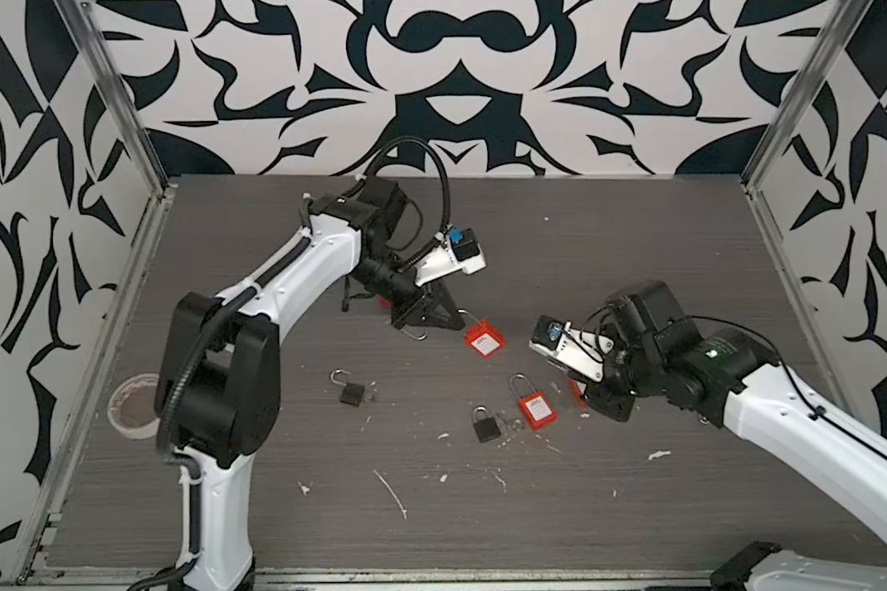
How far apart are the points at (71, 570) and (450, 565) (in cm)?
49.2
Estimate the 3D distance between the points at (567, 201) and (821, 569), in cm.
79.2
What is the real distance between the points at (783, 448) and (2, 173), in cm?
96.2
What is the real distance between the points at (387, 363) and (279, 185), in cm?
47.4
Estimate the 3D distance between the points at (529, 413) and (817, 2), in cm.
79.9
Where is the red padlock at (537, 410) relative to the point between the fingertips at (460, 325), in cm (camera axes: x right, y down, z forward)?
11.5, 13.2, 5.4
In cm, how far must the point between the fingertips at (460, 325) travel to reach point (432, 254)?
12.6
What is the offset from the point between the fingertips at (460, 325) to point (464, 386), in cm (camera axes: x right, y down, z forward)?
1.1, 10.7, 9.9
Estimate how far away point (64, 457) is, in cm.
93.7
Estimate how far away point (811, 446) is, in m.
0.50
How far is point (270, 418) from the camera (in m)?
0.58
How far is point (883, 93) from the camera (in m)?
0.94
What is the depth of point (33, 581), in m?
0.81
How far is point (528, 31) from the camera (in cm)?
105.8
